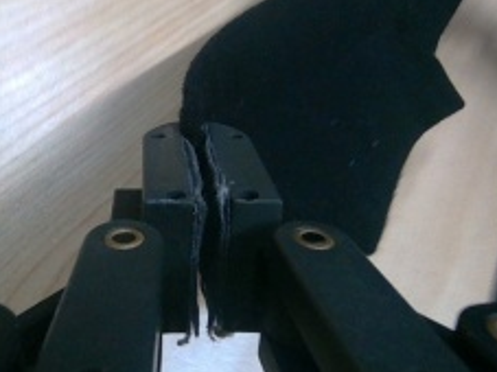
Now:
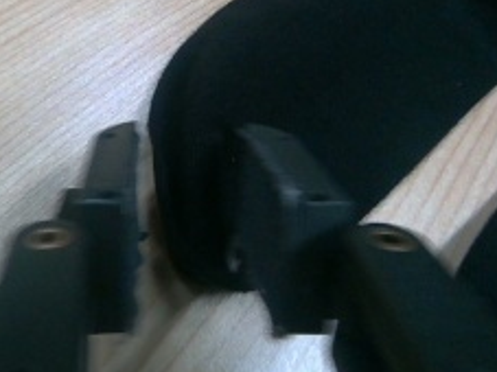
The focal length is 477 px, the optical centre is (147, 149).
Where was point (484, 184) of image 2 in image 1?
[185, 34]
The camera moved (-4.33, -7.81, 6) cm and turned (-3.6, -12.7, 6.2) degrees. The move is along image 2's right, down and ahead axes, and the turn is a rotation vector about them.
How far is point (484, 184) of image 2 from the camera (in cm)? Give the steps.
In image 1: (185, 34)
Lens distortion: small
Corrected for the turn = (185, 34) rotated by (3.6, 12.7, -6.2) degrees = (281, -13)
Shift in x = 281 - 484 = -203 px
Pixels from centre = 281 - 147 = 134 px
Depth = (focal length · move right - pixels from centre · move ahead) / shift = (477 · (-4.33) - 134 · 6) / (-203) = (-2065.41 - 804) / (-203) = -2869.41 / (-203) = 14.1 cm
